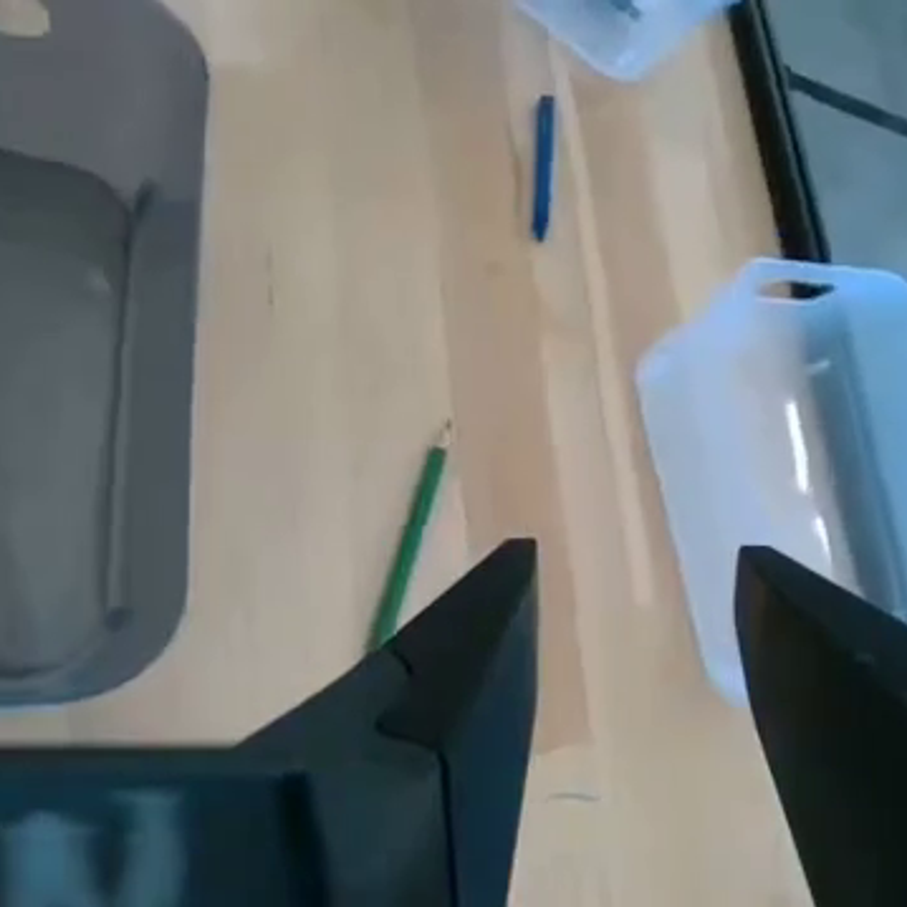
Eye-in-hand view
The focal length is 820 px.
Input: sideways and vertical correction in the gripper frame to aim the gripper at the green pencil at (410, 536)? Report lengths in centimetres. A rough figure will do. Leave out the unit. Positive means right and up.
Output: [-6, -9]
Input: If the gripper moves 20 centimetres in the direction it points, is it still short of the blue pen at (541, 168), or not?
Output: yes
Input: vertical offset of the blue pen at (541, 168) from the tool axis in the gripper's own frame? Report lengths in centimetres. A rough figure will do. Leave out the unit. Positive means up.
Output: 4
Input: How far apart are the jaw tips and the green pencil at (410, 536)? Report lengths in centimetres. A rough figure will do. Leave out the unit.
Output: 22
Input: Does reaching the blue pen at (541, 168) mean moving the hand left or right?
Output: left
